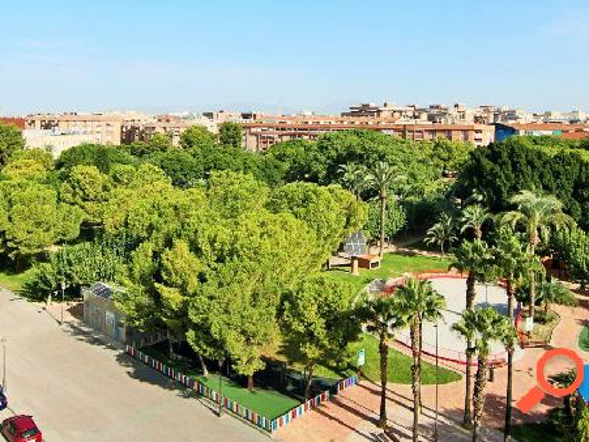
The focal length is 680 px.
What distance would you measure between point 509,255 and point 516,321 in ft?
63.8

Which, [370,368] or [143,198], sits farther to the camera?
[143,198]

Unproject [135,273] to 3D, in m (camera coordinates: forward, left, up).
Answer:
(40.53, 9.58, -3.18)

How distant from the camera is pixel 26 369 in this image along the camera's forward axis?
39.7 m

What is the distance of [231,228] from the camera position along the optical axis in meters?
39.9

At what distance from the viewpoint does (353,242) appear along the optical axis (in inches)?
2588

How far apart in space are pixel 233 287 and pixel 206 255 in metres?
3.75

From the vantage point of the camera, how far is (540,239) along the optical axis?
57.7 m

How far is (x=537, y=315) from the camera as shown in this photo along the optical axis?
50.1m

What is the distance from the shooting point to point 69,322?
48.9 meters

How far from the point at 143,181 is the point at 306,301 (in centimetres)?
4495

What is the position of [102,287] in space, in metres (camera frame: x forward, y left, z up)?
(48.03, 13.69, -4.70)

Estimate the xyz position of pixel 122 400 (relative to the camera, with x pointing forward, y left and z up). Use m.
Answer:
(35.67, 9.13, -9.50)

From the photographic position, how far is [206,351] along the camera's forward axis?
1387 inches

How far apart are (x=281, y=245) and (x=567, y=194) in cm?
4316

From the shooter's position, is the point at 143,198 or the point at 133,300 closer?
the point at 133,300

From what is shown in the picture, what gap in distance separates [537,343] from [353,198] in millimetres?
22095

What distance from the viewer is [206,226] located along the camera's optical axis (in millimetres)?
39670

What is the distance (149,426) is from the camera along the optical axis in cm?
3270

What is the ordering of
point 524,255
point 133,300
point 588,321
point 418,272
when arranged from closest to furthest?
point 524,255 → point 133,300 → point 588,321 → point 418,272

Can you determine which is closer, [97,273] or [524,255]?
[524,255]

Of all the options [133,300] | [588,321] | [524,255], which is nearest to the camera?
[524,255]

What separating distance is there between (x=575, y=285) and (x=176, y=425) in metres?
40.9
